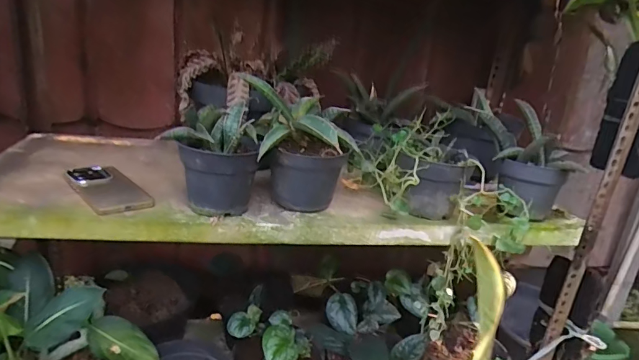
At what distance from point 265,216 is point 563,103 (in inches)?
38.24

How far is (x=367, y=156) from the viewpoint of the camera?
2.315ft

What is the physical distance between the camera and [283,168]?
2.029 ft

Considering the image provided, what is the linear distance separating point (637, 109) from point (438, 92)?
0.470 meters

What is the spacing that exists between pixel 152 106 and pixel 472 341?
0.953m

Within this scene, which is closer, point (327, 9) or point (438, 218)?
point (438, 218)

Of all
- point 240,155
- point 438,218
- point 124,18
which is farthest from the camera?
point 124,18

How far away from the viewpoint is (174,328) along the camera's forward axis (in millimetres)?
882

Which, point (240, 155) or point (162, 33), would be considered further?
point (162, 33)

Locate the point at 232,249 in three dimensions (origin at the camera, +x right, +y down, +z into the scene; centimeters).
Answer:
(-20.3, 16.4, 100.6)

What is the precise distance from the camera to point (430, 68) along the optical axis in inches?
42.32

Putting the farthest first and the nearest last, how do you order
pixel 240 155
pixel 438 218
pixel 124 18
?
pixel 124 18 → pixel 438 218 → pixel 240 155

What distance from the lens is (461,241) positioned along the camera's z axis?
0.668m

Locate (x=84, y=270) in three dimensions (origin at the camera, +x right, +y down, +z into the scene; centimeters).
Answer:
(-55.8, 21.6, 101.6)

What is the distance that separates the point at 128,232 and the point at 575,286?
0.739 metres

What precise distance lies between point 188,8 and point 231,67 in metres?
0.303

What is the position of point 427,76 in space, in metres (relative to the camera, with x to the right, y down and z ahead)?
(0.271, -0.259, 1.072)

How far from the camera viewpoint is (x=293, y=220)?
2.072 feet

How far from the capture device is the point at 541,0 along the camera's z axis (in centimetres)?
90.8

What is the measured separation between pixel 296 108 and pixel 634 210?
1.210 m

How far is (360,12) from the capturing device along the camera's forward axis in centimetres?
104.7

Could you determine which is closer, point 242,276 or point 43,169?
point 43,169

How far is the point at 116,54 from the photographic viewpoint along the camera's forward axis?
101.7 centimetres
